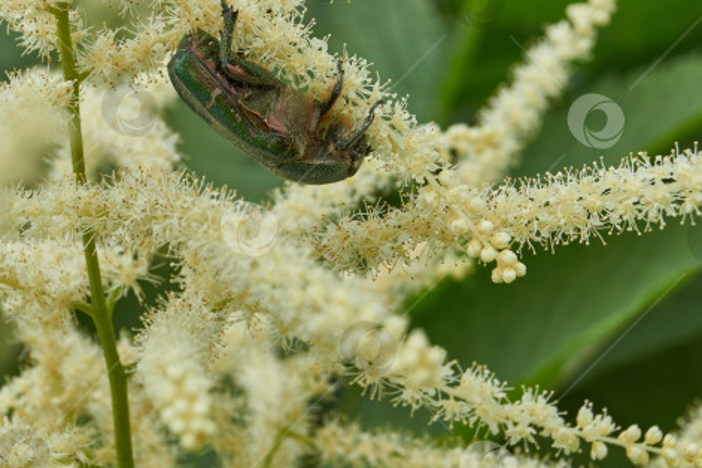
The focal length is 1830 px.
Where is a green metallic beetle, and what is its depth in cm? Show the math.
Pixel: (267, 109)
Edge pixels: (176, 49), (356, 170)
Size in the image = √((356 − 176)² + (170 − 49)²) = 217 px
True size ≈ 1.6 cm
Depth = focal length × true size / size in the image = 1830 × 1.6 / 217 = 13.5 cm
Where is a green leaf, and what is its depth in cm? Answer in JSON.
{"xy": [625, 258], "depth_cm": 17.3}
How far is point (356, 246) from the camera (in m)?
0.136
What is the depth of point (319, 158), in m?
0.138
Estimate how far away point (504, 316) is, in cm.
17.4
